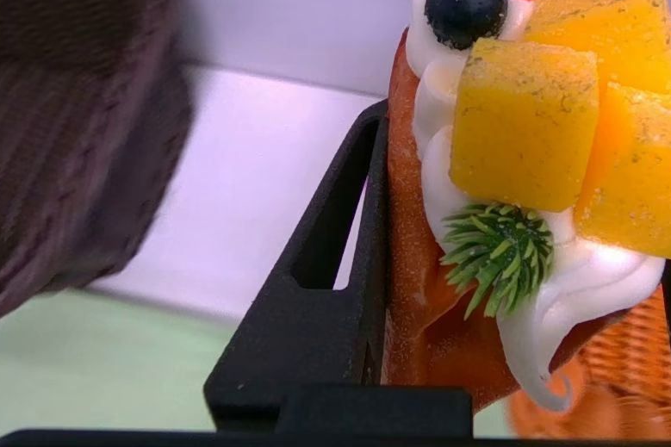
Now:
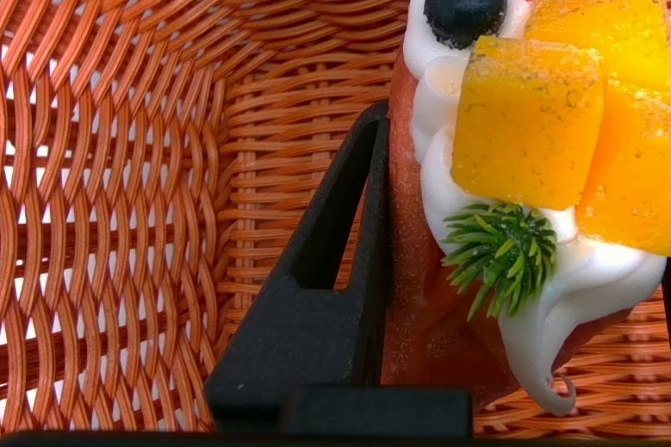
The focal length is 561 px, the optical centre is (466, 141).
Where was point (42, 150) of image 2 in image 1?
hidden
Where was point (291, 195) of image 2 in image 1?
hidden
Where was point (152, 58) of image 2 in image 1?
hidden
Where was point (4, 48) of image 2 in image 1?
hidden
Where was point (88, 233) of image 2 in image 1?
hidden
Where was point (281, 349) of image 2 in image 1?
on the gripper
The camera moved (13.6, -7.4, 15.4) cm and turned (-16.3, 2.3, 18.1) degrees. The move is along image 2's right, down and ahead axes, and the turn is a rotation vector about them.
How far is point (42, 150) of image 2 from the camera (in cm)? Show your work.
In image 1: hidden, so can't triangulate
Depth ≈ 13.1 cm
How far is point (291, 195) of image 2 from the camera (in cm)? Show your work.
In image 1: hidden, so can't triangulate
Depth ≈ 17.6 cm
